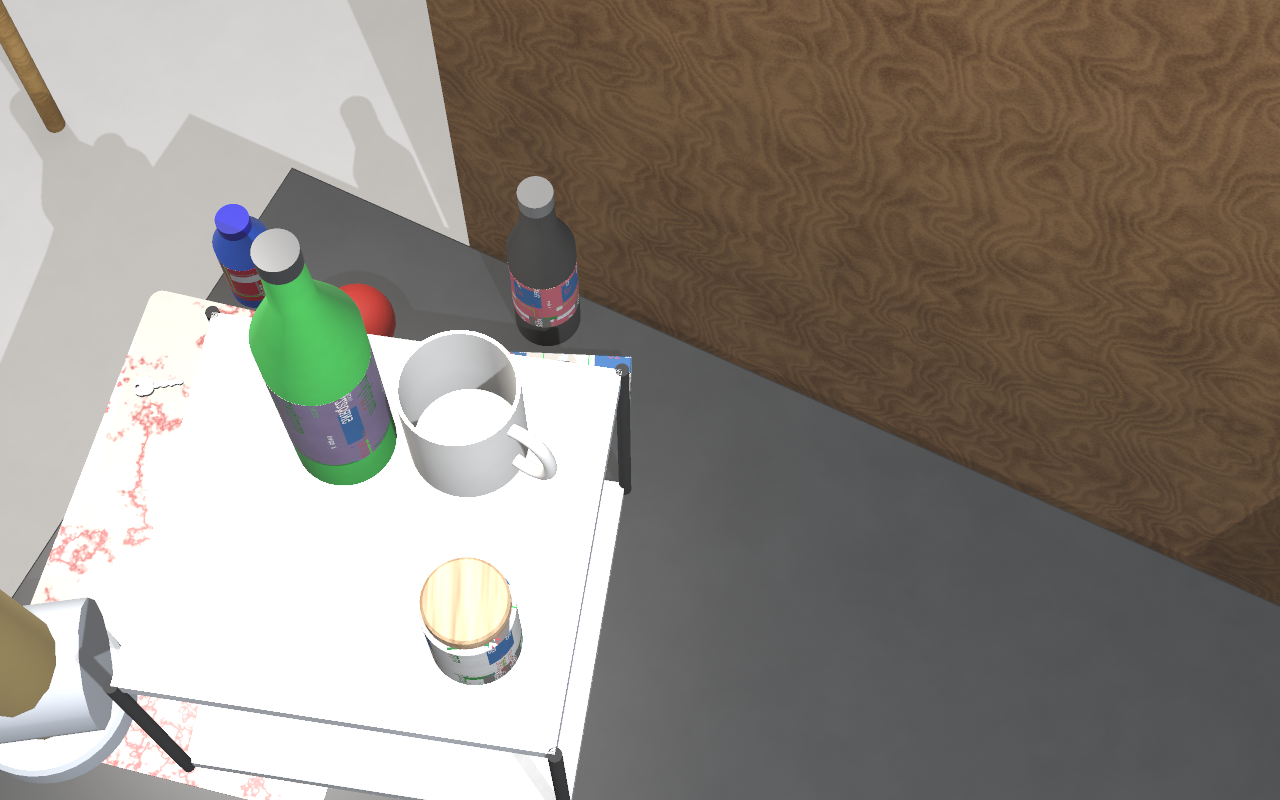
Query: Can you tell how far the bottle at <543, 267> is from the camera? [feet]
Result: Around 5.3 feet.
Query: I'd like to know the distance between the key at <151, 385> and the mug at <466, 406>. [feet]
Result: Around 1.4 feet.
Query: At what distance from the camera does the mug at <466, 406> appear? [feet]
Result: Around 4.7 feet.
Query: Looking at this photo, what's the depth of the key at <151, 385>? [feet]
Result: Around 5.7 feet.
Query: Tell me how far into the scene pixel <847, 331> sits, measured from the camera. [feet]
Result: Around 7.2 feet.
